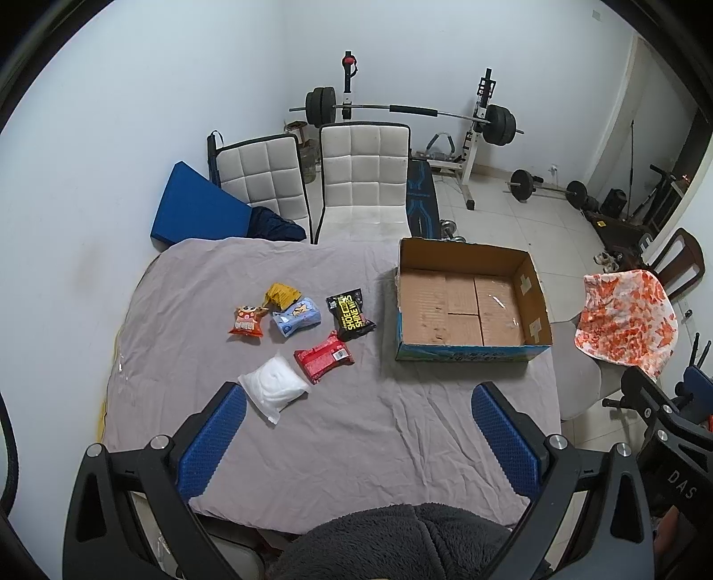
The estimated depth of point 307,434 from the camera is 17.2 inches.
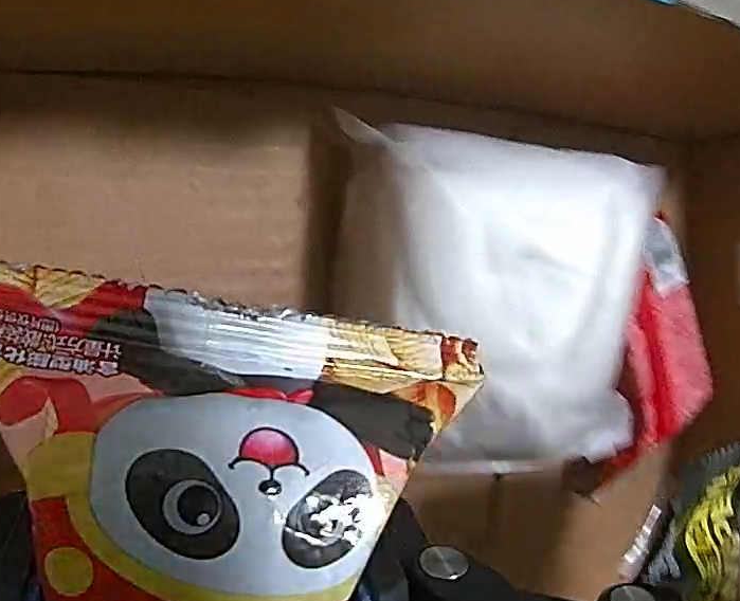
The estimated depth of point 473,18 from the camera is 5.6 inches.
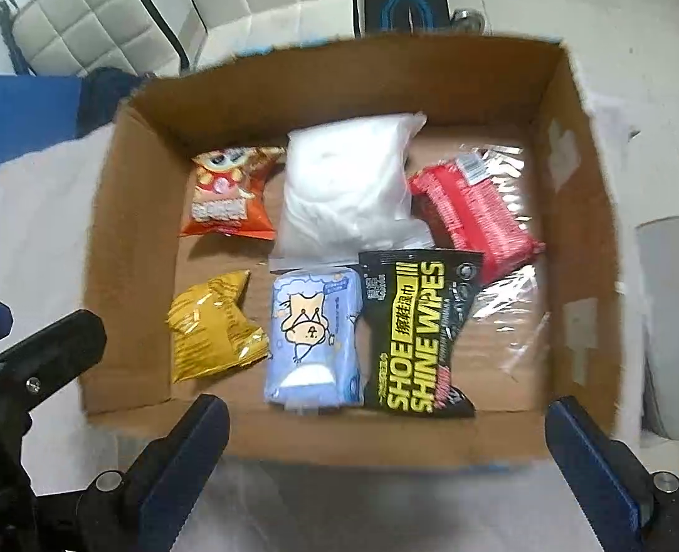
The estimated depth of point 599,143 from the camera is 6.5 inches.
